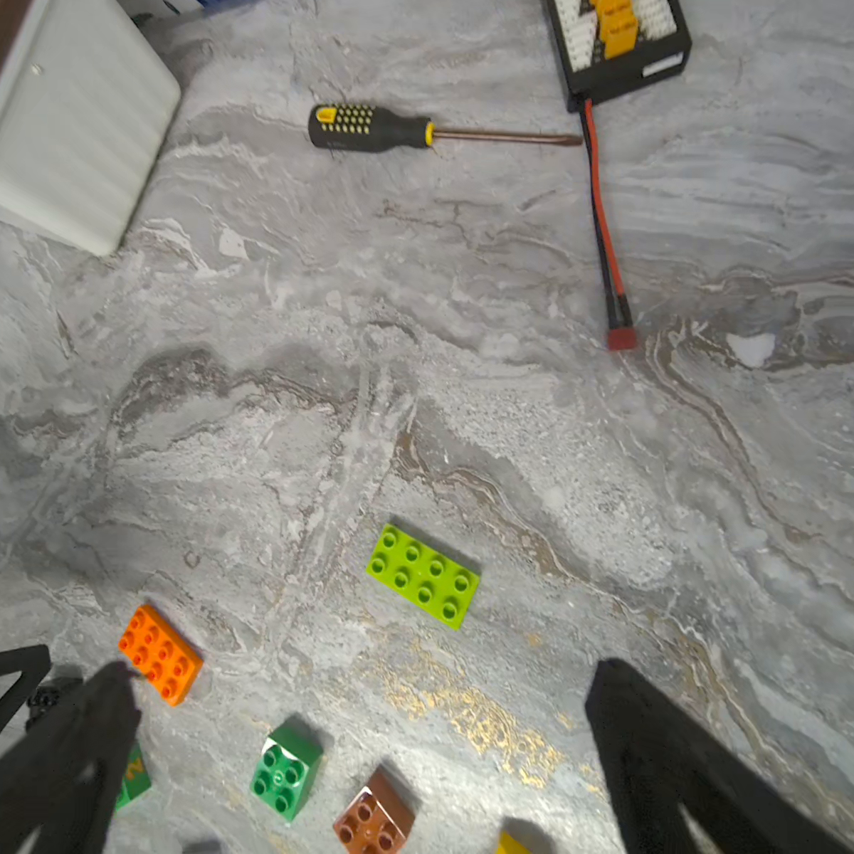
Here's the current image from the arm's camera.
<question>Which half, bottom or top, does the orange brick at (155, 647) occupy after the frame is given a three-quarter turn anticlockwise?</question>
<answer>top</answer>
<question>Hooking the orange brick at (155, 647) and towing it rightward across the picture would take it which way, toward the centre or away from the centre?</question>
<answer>toward the centre</answer>
